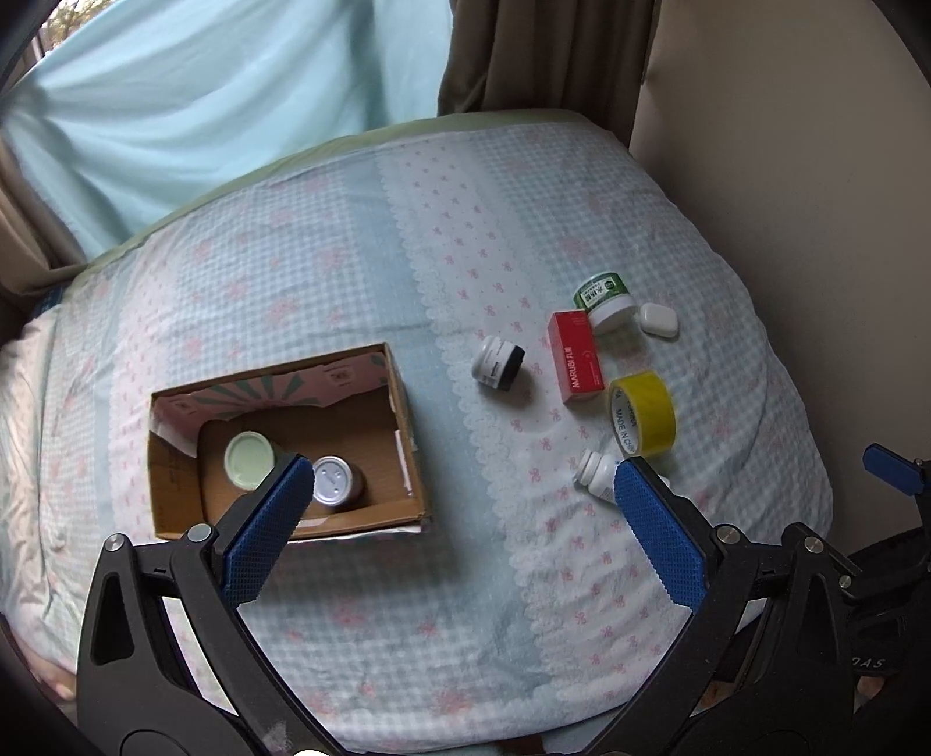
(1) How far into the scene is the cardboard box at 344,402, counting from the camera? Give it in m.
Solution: 0.405 meters
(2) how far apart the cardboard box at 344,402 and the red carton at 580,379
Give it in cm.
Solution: 27.3 centimeters
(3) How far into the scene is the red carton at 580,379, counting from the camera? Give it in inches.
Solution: 15.1 inches
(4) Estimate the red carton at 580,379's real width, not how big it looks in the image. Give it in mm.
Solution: 51 millimeters
